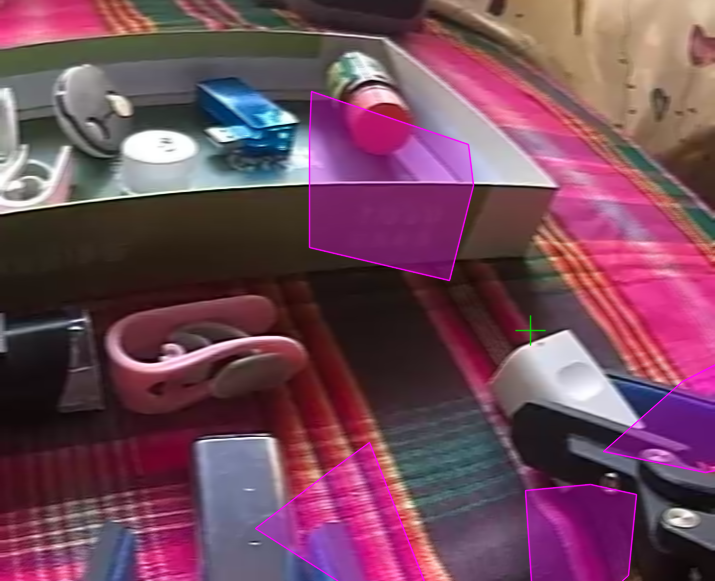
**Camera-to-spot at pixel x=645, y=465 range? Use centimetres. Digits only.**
11.6

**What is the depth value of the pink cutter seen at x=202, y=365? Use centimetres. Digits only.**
13.7

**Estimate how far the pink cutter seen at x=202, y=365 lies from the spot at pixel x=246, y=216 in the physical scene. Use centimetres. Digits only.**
5.0

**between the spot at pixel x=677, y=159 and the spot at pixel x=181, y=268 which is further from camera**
spot at pixel x=677, y=159

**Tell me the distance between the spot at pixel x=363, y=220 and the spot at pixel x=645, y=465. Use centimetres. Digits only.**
11.2

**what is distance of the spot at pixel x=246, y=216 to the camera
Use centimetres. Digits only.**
16.8

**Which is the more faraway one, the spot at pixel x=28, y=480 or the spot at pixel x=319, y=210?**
spot at pixel x=319, y=210

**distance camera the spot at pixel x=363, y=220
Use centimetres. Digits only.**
18.9

